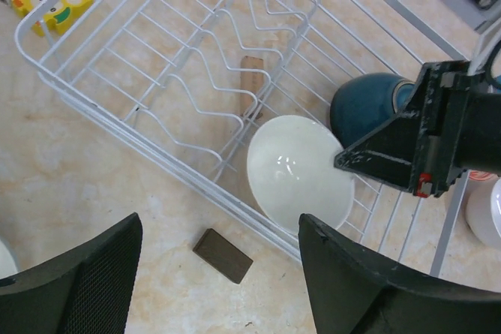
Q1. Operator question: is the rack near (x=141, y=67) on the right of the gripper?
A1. No.

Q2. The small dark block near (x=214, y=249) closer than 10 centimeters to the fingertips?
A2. No.

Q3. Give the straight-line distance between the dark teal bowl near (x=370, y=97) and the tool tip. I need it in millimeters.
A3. 294 millimeters.

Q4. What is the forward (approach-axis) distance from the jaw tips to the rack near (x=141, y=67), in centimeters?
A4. 25.1 centimeters.

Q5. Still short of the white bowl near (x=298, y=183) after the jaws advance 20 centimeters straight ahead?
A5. No.

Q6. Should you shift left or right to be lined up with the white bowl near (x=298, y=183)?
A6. Right.

